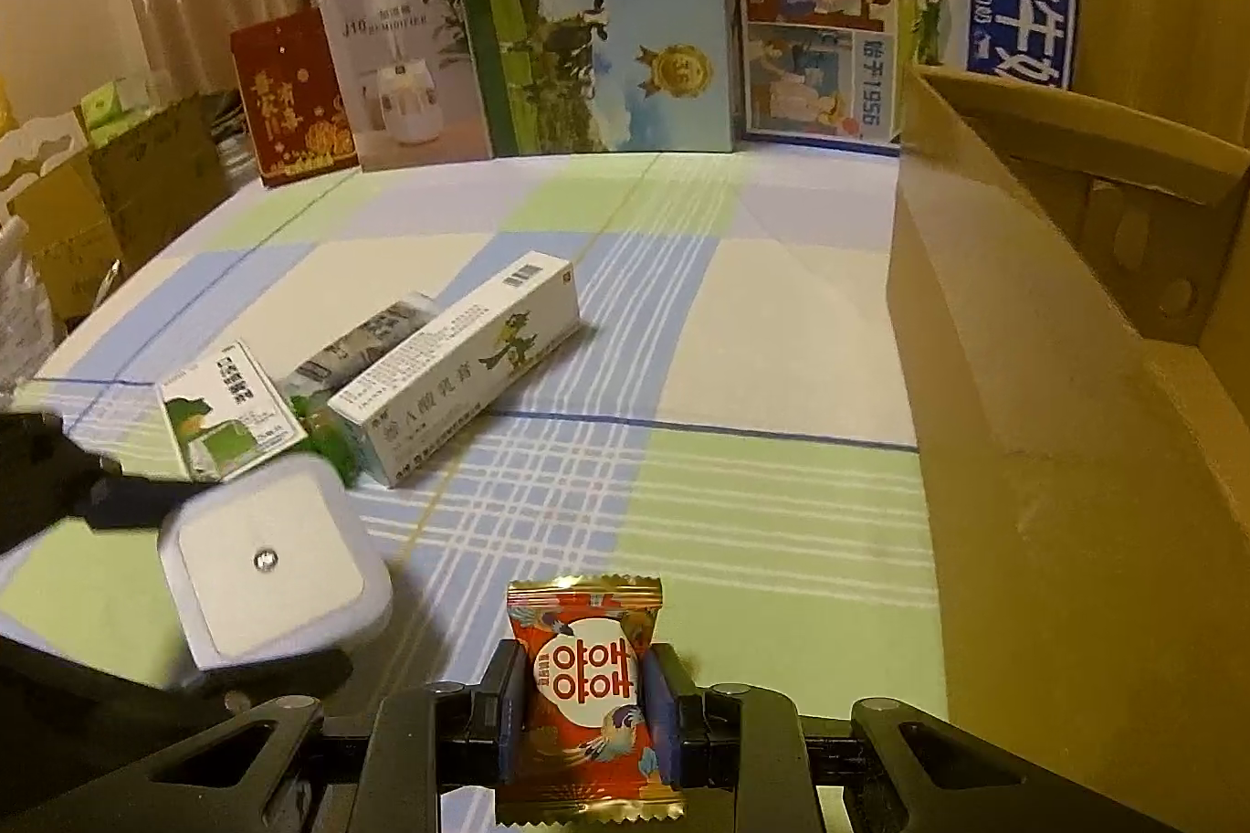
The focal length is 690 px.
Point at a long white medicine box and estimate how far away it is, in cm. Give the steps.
Location: (464, 381)
Endpoints: (430, 320), (495, 402)
Apparent size = √((495 − 430)² + (402 − 320)²) = 105 px
True size ≈ 4.6 cm
Distance from the camera = focal length × true size ÷ apparent size = 690 × 4.6 ÷ 105 = 30.2 cm
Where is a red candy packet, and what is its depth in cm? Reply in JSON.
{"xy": [587, 687], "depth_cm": 13.8}
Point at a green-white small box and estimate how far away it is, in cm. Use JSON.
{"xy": [235, 408], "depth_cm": 27.9}
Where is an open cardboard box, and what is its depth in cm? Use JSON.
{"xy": [1044, 376], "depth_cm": 11.8}
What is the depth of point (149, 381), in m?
0.370
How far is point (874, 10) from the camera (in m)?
0.394
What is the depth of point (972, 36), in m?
0.374
